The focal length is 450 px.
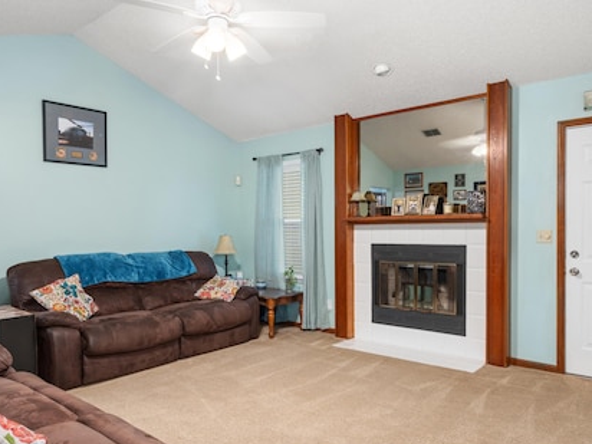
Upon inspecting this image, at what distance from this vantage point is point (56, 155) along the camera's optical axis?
4.44 m

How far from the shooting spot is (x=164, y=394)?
331 centimetres

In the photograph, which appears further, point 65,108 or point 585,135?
point 65,108

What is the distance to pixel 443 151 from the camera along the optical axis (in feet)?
14.7

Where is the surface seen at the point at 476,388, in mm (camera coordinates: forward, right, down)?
(3442, 1364, 1269)

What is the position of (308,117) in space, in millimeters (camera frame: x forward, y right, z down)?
(5220, 131, -1188)

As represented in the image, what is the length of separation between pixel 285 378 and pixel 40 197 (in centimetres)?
290

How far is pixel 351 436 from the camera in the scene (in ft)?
8.70

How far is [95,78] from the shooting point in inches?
187

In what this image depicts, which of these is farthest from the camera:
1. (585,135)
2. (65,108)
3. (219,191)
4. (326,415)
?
(219,191)

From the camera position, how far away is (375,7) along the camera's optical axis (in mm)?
3437

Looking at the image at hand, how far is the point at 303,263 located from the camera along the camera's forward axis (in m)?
5.34

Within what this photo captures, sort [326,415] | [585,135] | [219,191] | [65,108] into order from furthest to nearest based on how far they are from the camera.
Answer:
[219,191], [65,108], [585,135], [326,415]

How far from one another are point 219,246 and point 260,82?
2.06 metres

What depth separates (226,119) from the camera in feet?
18.7

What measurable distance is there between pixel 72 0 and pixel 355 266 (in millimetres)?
3617

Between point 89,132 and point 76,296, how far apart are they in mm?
1771

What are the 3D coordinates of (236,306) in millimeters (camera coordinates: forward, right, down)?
(4673, -626, 886)

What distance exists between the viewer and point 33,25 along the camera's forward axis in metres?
3.99

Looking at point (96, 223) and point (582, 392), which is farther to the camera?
point (96, 223)

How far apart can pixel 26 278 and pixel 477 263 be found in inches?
159

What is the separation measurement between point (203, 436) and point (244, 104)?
3.70m

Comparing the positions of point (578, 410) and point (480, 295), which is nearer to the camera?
point (578, 410)
